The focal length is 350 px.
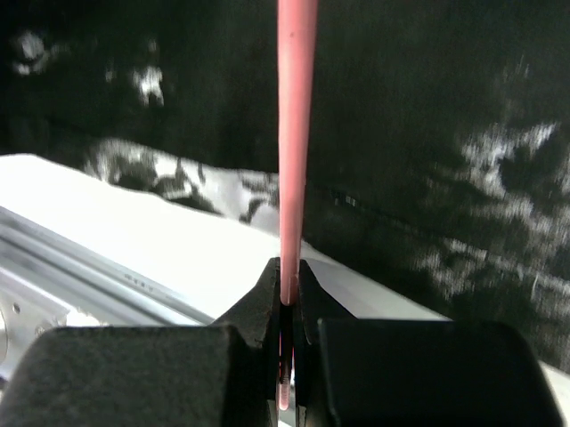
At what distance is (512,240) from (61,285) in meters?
0.240

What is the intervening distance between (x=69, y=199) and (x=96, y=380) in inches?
7.55

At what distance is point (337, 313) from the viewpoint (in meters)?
0.089

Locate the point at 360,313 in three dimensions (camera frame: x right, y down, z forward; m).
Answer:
(0.034, 0.048, 0.170)

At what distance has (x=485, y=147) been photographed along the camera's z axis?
4.39 inches

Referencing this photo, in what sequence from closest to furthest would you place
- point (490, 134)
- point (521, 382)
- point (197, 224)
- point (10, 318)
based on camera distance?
point (521, 382) → point (490, 134) → point (197, 224) → point (10, 318)

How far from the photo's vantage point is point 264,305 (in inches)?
3.73

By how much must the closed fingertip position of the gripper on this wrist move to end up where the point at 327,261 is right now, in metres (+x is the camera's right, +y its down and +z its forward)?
(0.020, -0.001, 0.021)

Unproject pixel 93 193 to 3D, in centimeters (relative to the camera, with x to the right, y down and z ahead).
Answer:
(-10.3, -1.2, 18.3)

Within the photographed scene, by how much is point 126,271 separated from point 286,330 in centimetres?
11.6

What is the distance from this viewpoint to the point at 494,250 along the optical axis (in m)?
0.141

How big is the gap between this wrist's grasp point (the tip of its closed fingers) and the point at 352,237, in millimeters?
36

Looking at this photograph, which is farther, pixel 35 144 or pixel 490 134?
pixel 35 144

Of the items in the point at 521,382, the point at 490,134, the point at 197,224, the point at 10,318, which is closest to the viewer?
the point at 521,382

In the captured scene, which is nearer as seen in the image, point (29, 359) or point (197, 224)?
point (29, 359)

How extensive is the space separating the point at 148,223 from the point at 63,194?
0.195ft

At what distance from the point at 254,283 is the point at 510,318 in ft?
0.361

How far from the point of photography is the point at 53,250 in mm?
206

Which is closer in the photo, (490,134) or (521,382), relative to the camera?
(521,382)

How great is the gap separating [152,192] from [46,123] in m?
0.076

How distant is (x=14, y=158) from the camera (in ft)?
0.652

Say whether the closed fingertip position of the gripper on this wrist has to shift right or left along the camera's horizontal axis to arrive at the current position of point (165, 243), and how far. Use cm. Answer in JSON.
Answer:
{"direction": "left", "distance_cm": 5.9}

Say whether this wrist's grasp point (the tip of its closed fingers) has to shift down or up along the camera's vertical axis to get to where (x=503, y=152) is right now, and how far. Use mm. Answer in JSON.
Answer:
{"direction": "up", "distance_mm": 43}

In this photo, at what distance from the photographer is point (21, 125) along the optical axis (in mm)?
190

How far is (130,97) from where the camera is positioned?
159 millimetres

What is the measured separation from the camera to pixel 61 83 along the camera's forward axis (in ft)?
0.571

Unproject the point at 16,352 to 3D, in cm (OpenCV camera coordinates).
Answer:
(-18.1, 9.1, 23.0)
